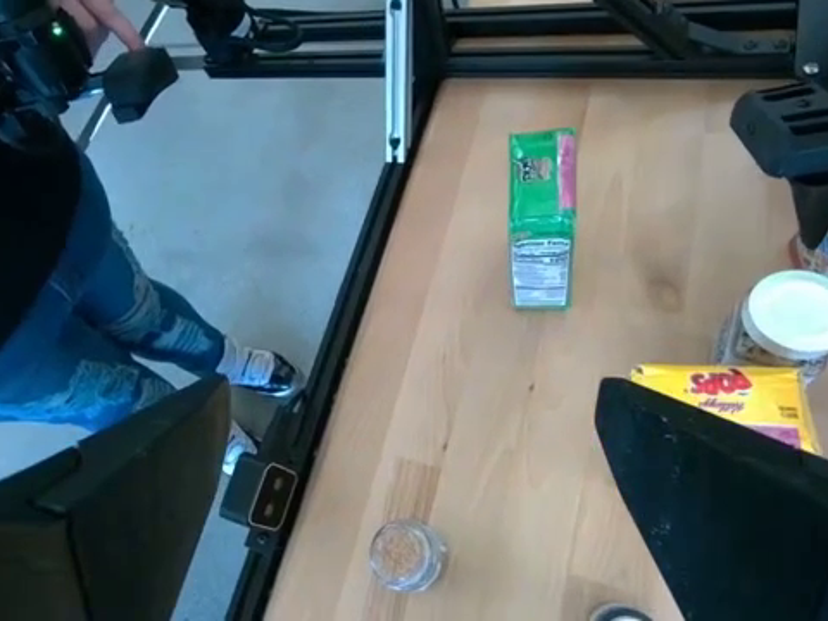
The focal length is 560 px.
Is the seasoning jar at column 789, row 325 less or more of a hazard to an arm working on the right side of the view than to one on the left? more
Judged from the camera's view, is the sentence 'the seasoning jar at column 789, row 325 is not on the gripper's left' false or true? true
